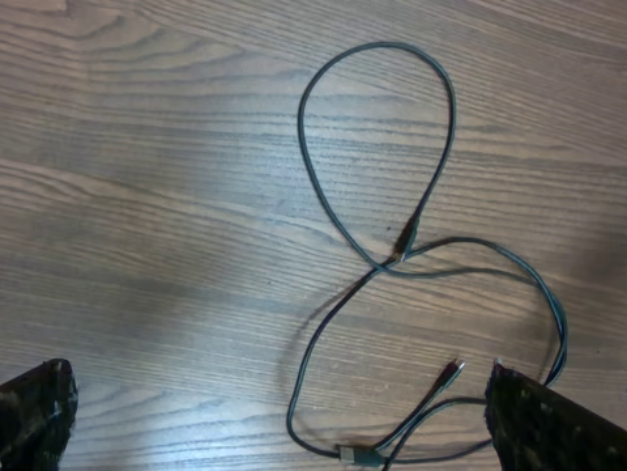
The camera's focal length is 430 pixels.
Please determine whether the surface at (238, 372) is closer to the camera than the surface at (567, 285). True or false? True
distance camera the surface at (90, 144)
Measure in metres. 0.311
What's the distance from my viewpoint to the surface at (521, 410) in metres? 0.085
Need depth of the surface at (269, 226) from the camera. Measure in metres. 0.352
How far does the surface at (144, 20) lie from the point of view of this shot in metres? 0.311
